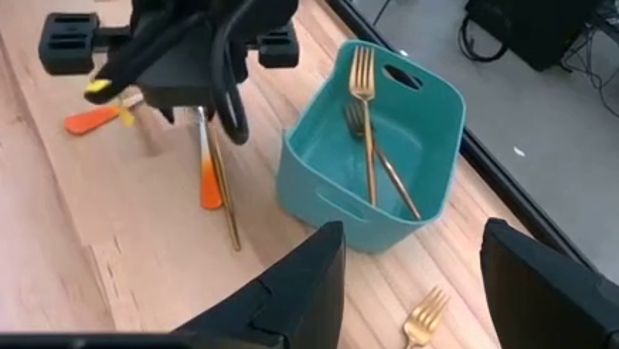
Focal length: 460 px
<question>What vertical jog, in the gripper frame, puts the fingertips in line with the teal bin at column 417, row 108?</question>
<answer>2.9 in down</answer>
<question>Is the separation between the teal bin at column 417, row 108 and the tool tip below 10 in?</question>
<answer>no</answer>
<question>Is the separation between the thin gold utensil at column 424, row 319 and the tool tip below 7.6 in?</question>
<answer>no</answer>
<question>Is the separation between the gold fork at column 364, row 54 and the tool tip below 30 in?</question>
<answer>yes</answer>
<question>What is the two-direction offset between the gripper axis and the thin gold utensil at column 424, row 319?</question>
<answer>1.2 in to the right; 8.2 in down</answer>
